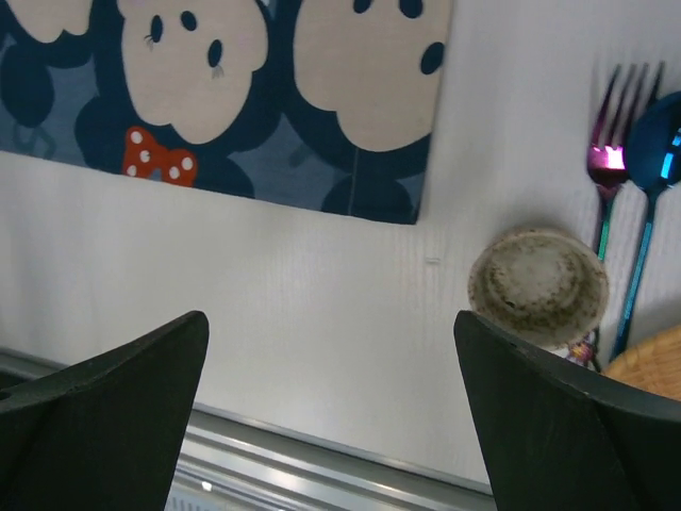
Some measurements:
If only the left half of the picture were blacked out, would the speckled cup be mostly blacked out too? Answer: No.
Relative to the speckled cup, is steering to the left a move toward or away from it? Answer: Away from.
